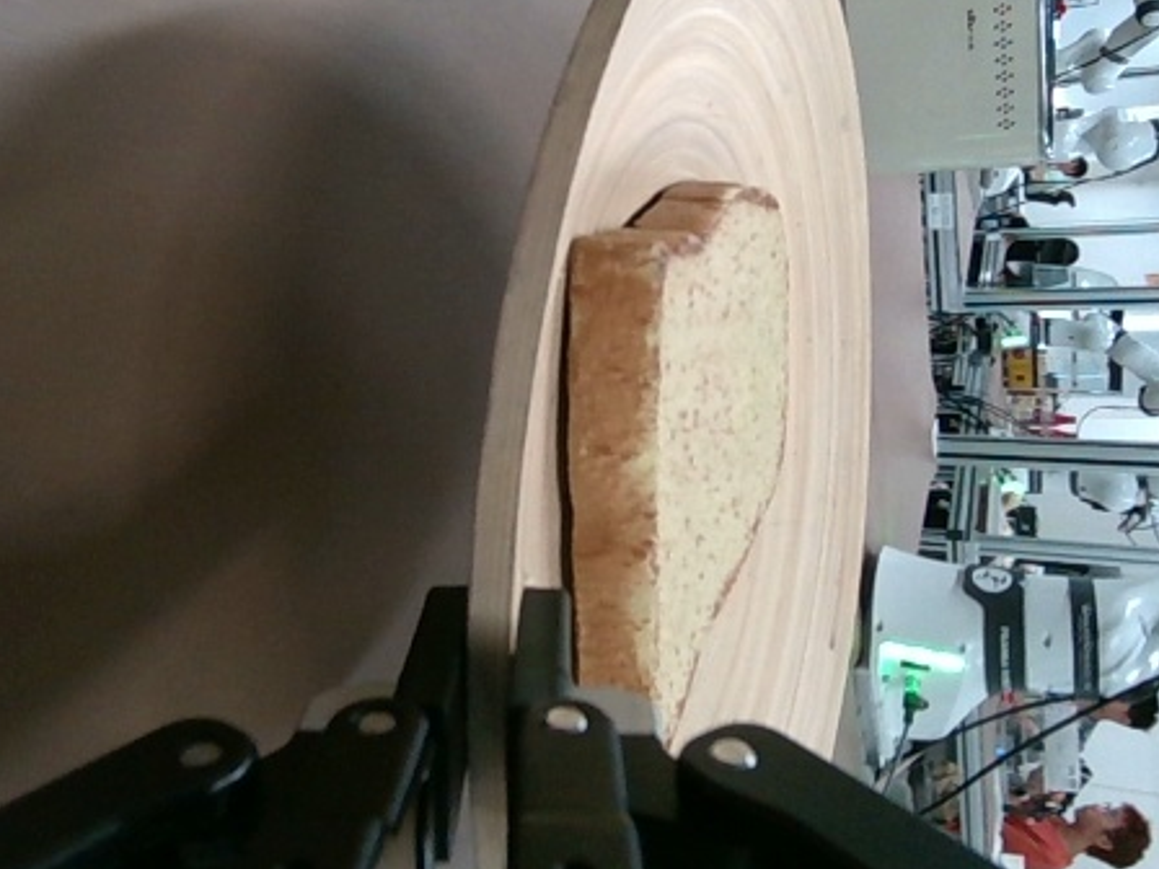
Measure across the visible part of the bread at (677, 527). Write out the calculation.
True span ~ 12.0 cm
Opposite edges: (677, 184), (677, 715)
Apparent span = 715 - 184 = 531 px
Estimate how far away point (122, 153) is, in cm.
21.1
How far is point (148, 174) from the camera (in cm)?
21.6
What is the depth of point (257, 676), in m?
0.243
